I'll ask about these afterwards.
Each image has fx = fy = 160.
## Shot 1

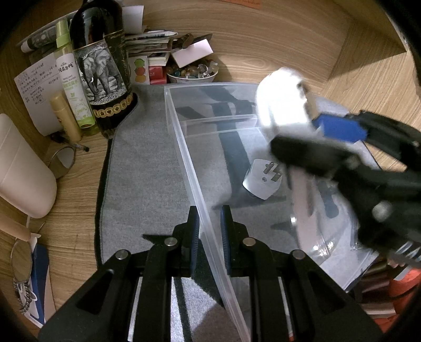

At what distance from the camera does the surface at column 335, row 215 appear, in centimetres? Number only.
18.2
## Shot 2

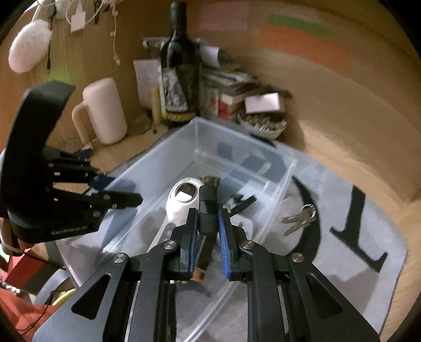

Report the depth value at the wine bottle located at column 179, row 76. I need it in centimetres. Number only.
23.9
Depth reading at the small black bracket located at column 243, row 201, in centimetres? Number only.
20.9
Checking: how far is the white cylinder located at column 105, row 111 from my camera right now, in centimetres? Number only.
27.6
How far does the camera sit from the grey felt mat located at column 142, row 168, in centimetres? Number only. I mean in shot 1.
18.9
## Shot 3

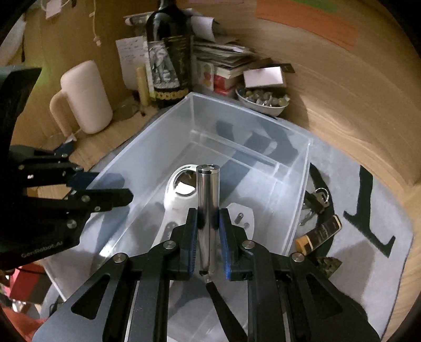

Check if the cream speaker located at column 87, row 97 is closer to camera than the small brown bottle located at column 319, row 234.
no
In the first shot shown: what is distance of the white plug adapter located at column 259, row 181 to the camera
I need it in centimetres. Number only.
16.2
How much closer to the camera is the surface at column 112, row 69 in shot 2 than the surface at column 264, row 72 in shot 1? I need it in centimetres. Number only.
8.1
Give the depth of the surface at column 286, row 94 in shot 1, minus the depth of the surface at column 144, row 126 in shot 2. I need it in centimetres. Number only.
-31.3
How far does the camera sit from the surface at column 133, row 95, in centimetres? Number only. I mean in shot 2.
37.9
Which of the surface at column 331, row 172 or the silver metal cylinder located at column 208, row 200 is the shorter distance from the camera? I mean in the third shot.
silver metal cylinder located at column 208, row 200
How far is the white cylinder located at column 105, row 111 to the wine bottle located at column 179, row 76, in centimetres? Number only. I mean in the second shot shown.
17.4
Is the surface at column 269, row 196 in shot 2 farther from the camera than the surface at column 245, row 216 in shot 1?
yes
